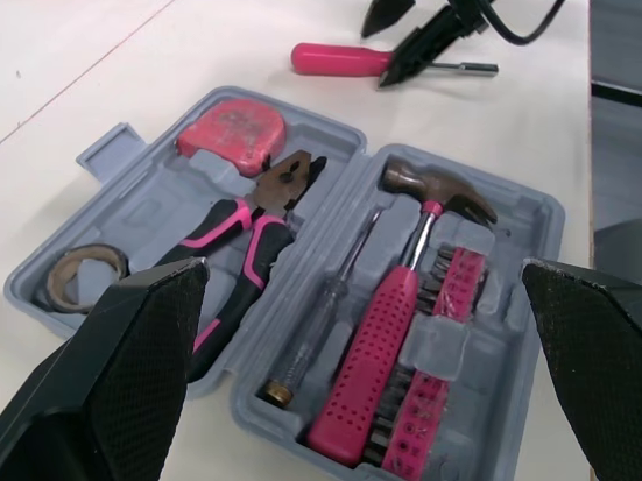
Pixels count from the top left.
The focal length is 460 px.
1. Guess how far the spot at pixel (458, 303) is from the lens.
23.0 cm
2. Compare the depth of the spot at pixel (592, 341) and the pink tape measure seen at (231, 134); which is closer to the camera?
the spot at pixel (592, 341)
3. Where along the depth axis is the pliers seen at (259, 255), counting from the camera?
24.0 cm
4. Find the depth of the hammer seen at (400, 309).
22.5 cm
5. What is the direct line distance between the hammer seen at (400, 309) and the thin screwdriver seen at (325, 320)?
3.7 cm
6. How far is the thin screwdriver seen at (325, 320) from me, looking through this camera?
22.6 cm
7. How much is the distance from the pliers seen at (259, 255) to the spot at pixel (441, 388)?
11.0 cm
